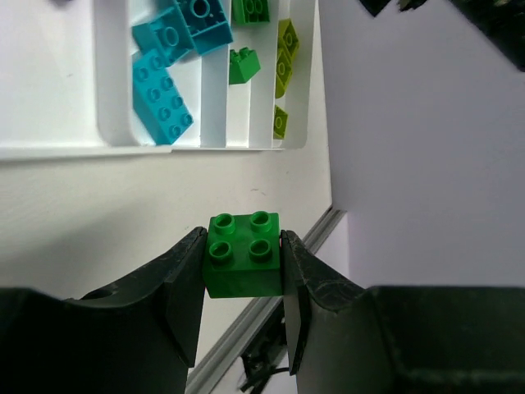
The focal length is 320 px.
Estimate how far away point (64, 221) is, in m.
0.215
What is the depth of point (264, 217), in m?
0.141
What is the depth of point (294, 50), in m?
0.389
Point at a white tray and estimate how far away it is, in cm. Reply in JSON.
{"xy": [66, 106], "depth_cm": 20.4}
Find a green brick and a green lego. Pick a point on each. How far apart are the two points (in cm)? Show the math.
Green brick: at (280, 115), depth ≈ 38.6 cm
Green lego: at (241, 267), depth ≈ 12.3 cm
Difference in the image plane ≈ 13.2 cm
Depth difference = 38.6 − 12.3 = 26.3 cm
Straight-line distance = √(difference in the image plane² + depth difference²) = √(13.2² + 26.3²) = 29.4 cm
